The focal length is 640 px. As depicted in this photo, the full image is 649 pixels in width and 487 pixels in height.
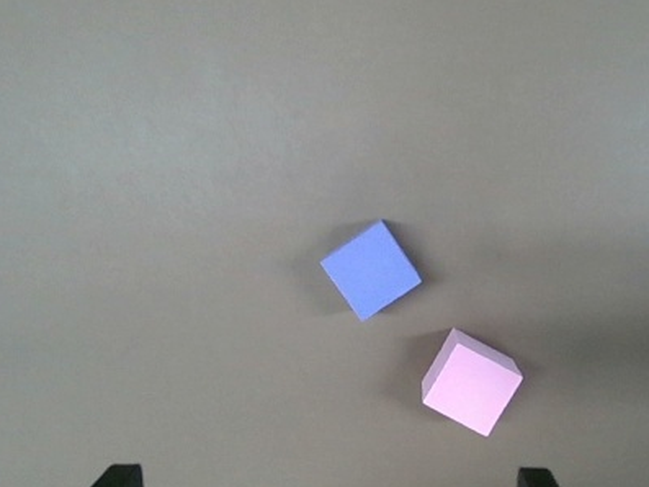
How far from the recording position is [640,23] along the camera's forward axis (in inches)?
21.11

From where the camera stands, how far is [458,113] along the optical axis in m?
0.558

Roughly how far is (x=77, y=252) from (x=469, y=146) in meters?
0.372

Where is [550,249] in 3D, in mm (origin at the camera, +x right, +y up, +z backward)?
(205, -5, -562)

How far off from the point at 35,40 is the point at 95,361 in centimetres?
29.7

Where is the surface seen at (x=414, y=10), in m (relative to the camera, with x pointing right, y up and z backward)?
(0.079, 0.203, -0.553)

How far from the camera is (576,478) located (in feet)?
1.901

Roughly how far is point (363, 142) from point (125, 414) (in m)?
0.342

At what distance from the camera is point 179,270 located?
595 mm

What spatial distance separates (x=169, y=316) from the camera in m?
0.601

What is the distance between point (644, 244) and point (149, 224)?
17.79 inches

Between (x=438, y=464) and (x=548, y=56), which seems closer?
(x=548, y=56)

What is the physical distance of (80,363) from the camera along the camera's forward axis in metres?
0.613

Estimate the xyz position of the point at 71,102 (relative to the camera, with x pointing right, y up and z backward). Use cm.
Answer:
(-22.7, 12.7, -58.9)

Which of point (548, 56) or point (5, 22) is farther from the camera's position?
point (5, 22)

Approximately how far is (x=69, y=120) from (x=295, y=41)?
0.709 feet

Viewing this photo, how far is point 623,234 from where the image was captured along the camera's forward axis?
0.554 meters

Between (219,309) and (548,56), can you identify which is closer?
(548,56)

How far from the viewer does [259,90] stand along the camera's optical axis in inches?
22.54

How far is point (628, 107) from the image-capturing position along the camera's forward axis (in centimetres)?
54.4

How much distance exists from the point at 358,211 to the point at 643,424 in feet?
1.096
